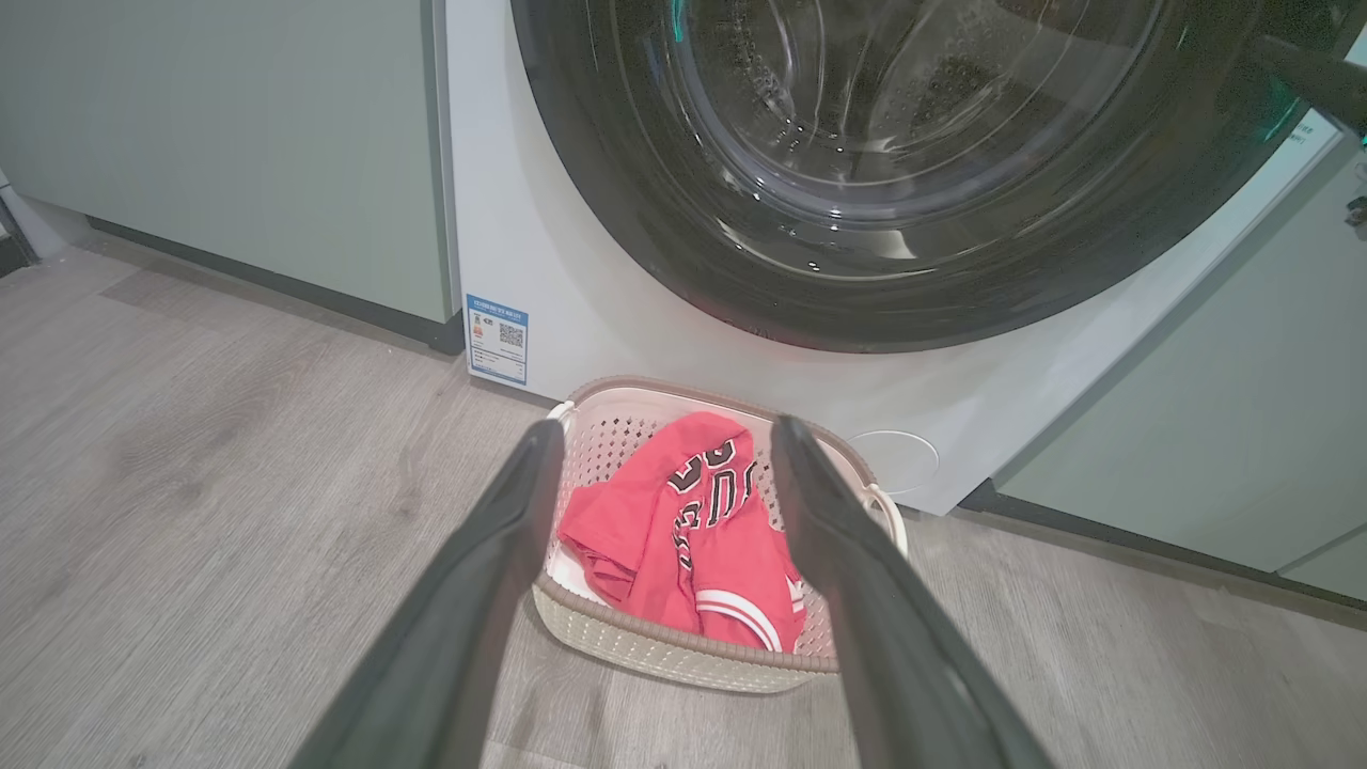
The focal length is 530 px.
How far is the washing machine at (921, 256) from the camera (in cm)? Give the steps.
True size ≈ 64.6 cm
Edges: (458, 256), (1223, 256)
Size in pixels = 1223 - 458 = 765 px
Distance from the camera = focal length × true size / size in pixels = 530 × 64.6 / 765 = 44.8 cm
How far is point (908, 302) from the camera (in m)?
0.415
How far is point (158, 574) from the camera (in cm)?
43.5
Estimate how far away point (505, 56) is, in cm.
37.6
